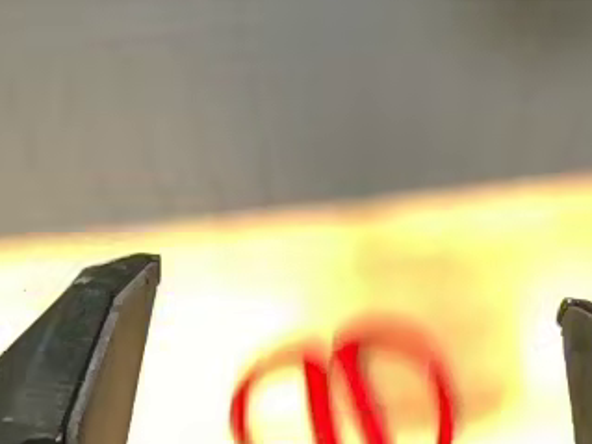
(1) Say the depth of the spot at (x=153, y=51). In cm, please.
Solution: 27 centimetres
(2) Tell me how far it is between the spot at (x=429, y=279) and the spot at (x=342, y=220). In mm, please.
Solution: 52 millimetres
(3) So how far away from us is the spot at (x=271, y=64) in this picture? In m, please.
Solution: 0.29 metres
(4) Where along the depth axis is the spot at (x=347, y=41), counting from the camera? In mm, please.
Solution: 283 millimetres
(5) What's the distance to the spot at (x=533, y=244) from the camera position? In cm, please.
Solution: 36 centimetres
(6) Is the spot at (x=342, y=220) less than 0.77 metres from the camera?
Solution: Yes
